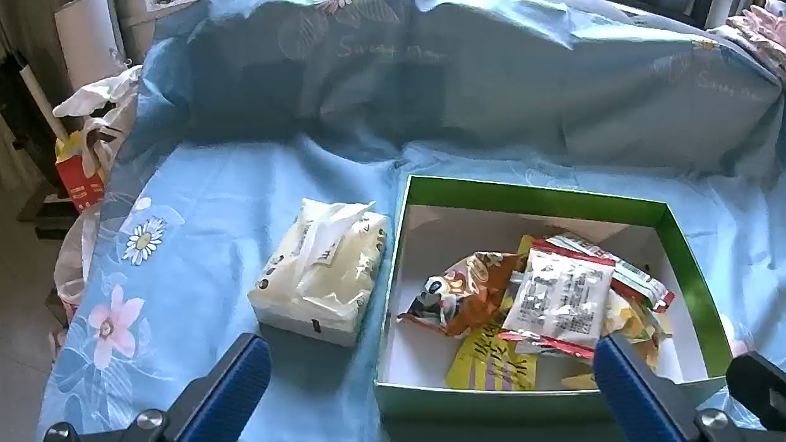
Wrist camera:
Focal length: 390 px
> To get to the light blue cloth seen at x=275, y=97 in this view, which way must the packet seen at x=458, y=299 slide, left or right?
Left.
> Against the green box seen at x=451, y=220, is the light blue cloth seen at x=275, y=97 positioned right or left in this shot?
Left.
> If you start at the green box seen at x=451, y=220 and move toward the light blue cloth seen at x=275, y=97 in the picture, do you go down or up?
Up.
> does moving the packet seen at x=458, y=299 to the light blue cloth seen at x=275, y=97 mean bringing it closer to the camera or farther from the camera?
Farther.
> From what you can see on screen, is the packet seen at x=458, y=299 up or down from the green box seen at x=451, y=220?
Down.
